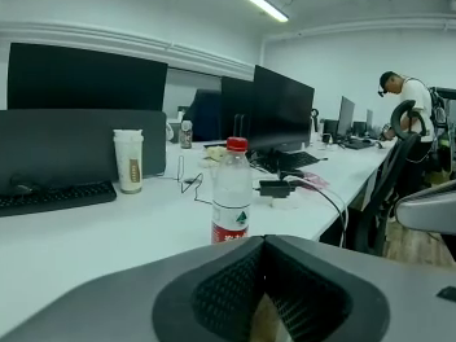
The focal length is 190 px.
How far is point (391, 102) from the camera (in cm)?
308.9
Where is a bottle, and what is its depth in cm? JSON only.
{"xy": [231, 194], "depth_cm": 28.5}
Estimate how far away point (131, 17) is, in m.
2.338
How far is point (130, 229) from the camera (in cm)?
37.0
